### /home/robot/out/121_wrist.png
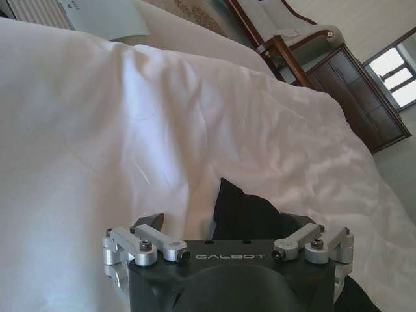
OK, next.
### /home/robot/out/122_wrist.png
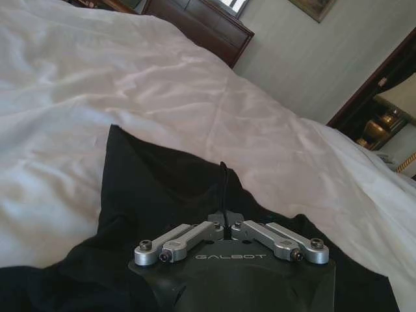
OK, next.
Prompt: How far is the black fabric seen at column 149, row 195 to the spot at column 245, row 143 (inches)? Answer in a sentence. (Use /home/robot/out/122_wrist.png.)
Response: It comes to 14 inches.

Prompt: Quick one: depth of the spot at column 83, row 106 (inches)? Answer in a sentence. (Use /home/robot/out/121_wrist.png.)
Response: I'd estimate 8 inches.

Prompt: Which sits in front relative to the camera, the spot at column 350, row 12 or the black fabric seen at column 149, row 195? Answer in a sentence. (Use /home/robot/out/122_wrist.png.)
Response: The black fabric seen at column 149, row 195 is nearer the lens.

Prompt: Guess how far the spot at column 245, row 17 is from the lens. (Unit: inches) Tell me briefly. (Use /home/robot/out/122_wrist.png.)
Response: Around 121 inches.

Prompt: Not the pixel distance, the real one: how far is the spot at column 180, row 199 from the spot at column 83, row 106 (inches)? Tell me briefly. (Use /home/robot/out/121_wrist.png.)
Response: Best guess: 4 inches.

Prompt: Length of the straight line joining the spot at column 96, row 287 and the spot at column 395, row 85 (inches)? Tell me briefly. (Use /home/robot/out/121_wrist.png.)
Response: Around 140 inches.

